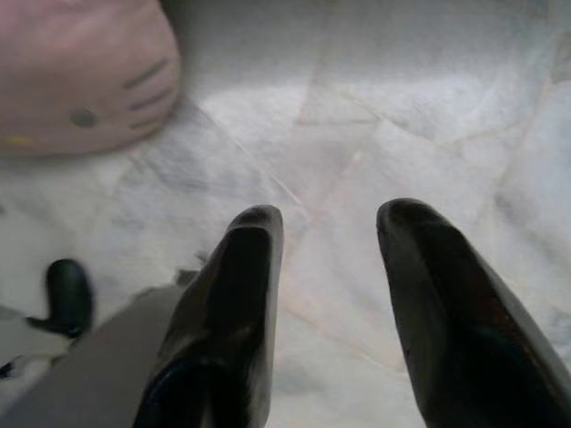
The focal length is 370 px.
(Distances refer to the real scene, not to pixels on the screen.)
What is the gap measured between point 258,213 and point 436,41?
68.8 centimetres

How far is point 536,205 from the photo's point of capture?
653 mm

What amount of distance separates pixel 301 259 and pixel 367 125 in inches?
10.21

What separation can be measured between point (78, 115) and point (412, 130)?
0.523m

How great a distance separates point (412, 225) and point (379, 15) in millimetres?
673

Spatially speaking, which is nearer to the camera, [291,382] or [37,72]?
[37,72]

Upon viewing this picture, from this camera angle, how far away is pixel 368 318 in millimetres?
641

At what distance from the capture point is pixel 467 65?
2.111 ft

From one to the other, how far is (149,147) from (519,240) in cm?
67.0

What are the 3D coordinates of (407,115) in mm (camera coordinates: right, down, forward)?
(214, -174, 642)

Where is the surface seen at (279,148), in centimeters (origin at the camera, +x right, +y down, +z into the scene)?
(-1.1, -11.3, 63.4)

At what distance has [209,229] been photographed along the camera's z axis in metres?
0.633

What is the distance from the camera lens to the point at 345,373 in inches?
25.32

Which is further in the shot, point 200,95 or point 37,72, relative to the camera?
point 200,95

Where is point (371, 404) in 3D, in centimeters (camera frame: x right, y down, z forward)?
(15.1, 33.6, 64.7)

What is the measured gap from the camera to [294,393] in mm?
642

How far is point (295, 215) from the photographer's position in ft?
2.087

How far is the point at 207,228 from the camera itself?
2.074 ft

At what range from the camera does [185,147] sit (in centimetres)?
62.7

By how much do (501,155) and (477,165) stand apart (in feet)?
0.153

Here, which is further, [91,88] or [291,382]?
[291,382]
